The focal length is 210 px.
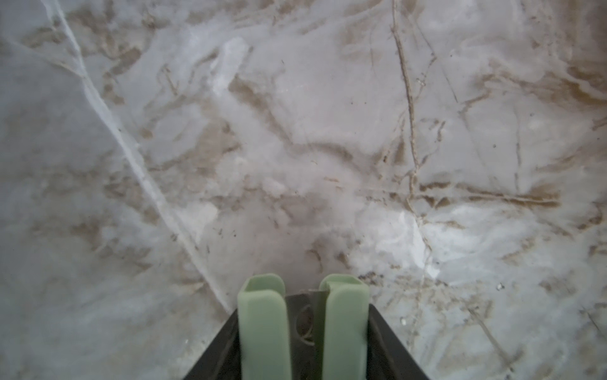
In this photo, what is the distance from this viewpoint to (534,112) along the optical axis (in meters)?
0.117

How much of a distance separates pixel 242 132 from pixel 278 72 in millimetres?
35

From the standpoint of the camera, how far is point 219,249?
99mm

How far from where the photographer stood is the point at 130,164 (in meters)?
0.099

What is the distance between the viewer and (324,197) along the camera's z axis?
0.344ft

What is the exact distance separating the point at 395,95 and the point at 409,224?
2.50 inches

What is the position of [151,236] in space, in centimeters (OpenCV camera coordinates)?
(-6.8, 1.6, 9.7)

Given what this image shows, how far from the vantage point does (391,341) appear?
7.1 centimetres

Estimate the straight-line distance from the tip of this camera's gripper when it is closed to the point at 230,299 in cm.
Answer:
3.3

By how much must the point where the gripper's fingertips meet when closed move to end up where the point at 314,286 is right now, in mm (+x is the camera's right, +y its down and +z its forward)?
(7, -11, 6)

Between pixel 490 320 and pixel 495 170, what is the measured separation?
72 millimetres

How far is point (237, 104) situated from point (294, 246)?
0.071 meters

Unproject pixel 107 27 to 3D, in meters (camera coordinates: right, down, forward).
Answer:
(-0.093, -0.077, 0.103)

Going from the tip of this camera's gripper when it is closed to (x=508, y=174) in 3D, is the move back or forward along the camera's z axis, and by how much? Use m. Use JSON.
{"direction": "forward", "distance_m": 0.018}

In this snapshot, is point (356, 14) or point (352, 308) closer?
point (352, 308)

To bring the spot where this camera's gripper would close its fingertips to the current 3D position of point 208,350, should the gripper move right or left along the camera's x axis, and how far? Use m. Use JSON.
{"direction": "left", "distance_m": 0.030}

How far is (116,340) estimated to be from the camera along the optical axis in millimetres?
93

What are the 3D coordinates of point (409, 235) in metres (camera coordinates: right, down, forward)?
(0.055, 0.018, 0.107)

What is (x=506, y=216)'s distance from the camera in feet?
0.366

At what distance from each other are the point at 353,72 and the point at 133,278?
14.0 cm

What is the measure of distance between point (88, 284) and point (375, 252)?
131 mm

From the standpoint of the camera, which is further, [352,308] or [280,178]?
[280,178]

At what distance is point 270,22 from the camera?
109 millimetres

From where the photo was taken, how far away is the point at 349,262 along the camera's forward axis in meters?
0.103
